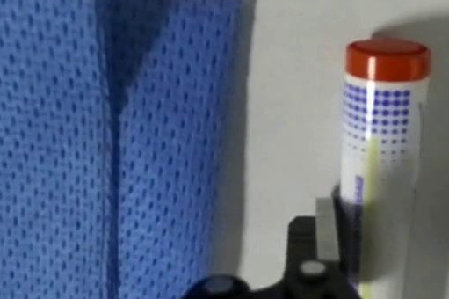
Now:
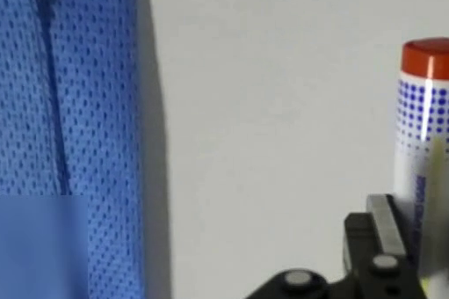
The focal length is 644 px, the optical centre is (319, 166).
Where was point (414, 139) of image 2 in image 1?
moved
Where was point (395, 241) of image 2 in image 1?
on the gripper
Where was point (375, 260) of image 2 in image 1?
on the gripper
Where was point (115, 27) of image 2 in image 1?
[200, 121]
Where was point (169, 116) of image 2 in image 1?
[248, 225]
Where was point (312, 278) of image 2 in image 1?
on the gripper
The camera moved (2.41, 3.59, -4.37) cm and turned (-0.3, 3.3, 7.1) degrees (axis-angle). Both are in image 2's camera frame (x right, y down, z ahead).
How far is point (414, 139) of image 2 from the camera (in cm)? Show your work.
Match in image 1: it moved, so can't triangulate
Estimated depth ≈ 15.2 cm
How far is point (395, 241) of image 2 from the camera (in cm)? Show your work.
Match in image 1: it moves with the camera, so can't triangulate
Estimated depth ≈ 14.1 cm
